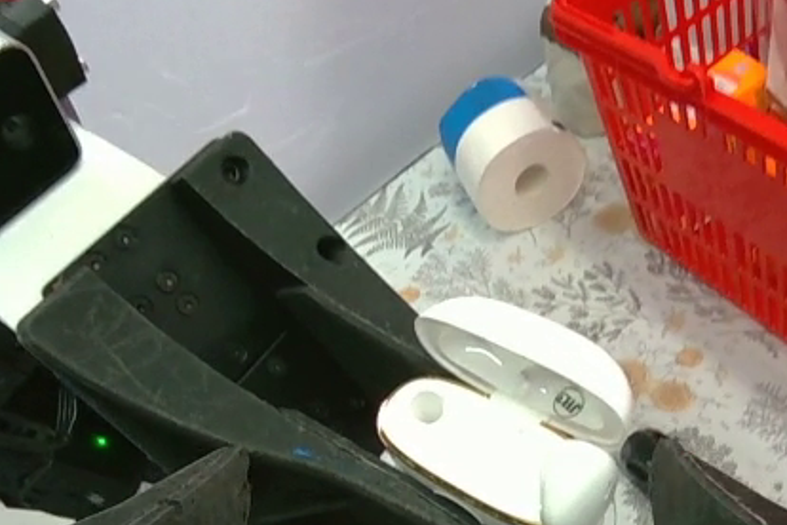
forward reach from the fingertips to the lid at (508, 350):
19 mm
sideways alignment to the lid at (508, 350):
right 12 mm
required lateral move for the white earbud at (576, 472):
right
the charging case at (538, 387) camera distance:
158 mm
the white earbud at (576, 472) depth estimate:
147 mm
